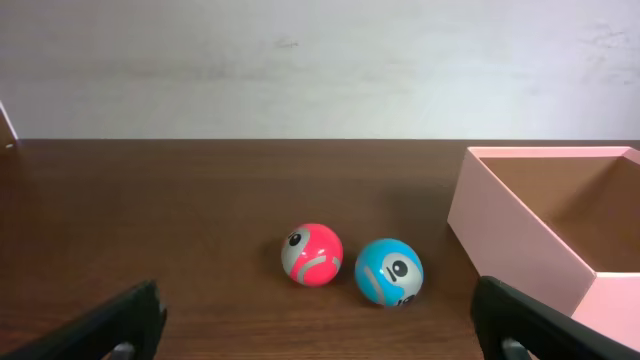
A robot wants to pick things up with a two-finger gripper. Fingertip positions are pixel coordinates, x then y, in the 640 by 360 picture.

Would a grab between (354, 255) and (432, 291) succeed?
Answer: Yes

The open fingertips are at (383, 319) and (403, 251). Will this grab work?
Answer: Yes

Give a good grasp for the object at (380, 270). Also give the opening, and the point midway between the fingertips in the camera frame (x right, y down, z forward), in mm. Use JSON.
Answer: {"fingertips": [[351, 254], [430, 307]], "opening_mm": 85, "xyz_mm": [58, 87, 287]}

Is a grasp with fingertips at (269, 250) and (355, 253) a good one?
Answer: Yes

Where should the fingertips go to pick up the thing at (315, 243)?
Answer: [[273, 261], [350, 260]]

